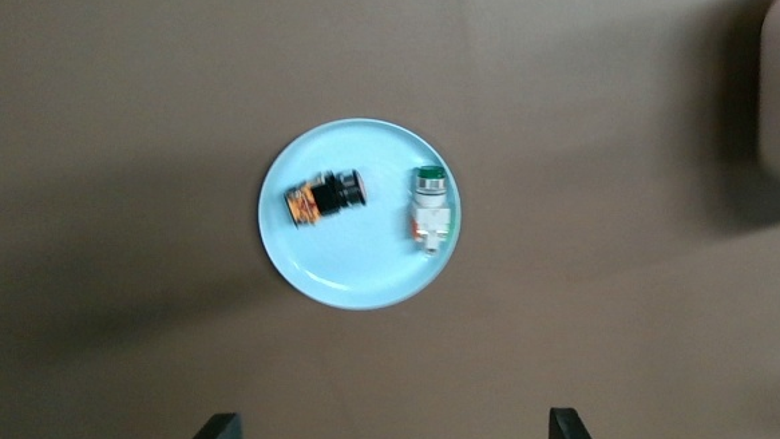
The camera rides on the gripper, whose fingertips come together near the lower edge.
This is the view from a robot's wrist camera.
Seen from the wrist camera, the orange switch @ (x=321, y=197) sits off the gripper axis vertically, at 6.0 centimetres up.
The arm's lateral step to align the jaws with the light blue plate @ (x=349, y=279) is 7.3 centimetres left.
Seen from the wrist camera, the orange switch @ (x=321, y=197) is offset from the fingertips by 9.0 centimetres left.
